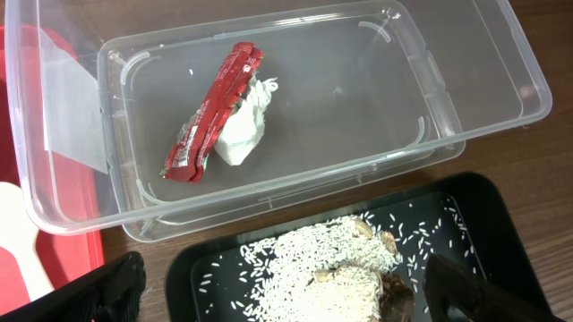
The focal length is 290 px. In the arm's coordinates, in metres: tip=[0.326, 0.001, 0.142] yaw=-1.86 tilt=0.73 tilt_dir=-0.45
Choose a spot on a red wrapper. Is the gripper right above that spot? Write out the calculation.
Red wrapper: pixel (216, 111)
Spot straight below the gripper: (257, 254)
Error right in the image ≈ -0.037 m
Error up in the image ≈ 0.105 m
Image right, in the arm's axes = (cos(yaw), sin(yaw)) = (cos(-1.86), sin(-1.86)) = (-0.285, -0.958)
Image up, in the arm's axes = (-sin(yaw), cos(yaw)) = (0.958, -0.285)
Move = error right × image right + error up × image up = -0.037 × (-0.285, -0.958) + 0.105 × (0.958, -0.285) = (0.111, 0.006) m
New position = tip + move = (0.326, 0.001) + (0.111, 0.006) = (0.437, 0.007) m
Distance to move = √(0.111² + 0.006²) = 0.111 m
Lined up (within 0.02 m)? 0.111 ≥ 0.02, so no
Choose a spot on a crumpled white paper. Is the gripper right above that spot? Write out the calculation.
Crumpled white paper: pixel (243, 130)
Spot straight below the gripper: (257, 254)
Error right in the image ≈ -0.016 m
Error up in the image ≈ 0.091 m
Image right, in the arm's axes = (cos(yaw), sin(yaw)) = (cos(-1.86), sin(-1.86)) = (-0.285, -0.958)
Image up, in the arm's axes = (-sin(yaw), cos(yaw)) = (0.958, -0.285)
Move = error right × image right + error up × image up = -0.016 × (-0.285, -0.958) + 0.091 × (0.958, -0.285) = (0.092, -0.011) m
New position = tip + move = (0.326, 0.001) + (0.092, -0.011) = (0.418, -0.010) m
Distance to move = √(0.092² + (-0.011)²) = 0.093 m
Lined up (within 0.02 m)? 0.093 ≥ 0.02, so no
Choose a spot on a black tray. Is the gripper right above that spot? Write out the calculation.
Black tray: pixel (483, 215)
Spot straight below the gripper: (257, 254)
Error right in the image ≈ 0.191 m
Error up in the image ≈ 0.034 m
Image right, in the arm's axes = (cos(yaw), sin(yaw)) = (cos(-1.86), sin(-1.86)) = (-0.285, -0.958)
Image up, in the arm's axes = (-sin(yaw), cos(yaw)) = (0.958, -0.285)
Move = error right × image right + error up × image up = 0.191 × (-0.285, -0.958) + 0.034 × (0.958, -0.285) = (-0.022, -0.193) m
New position = tip + move = (0.326, 0.001) + (-0.022, -0.193) = (0.304, -0.192) m
Distance to move = √((-0.022)² + (-0.193)²) = 0.194 m
Lined up (within 0.02 m)? 0.194 ≥ 0.02, so no
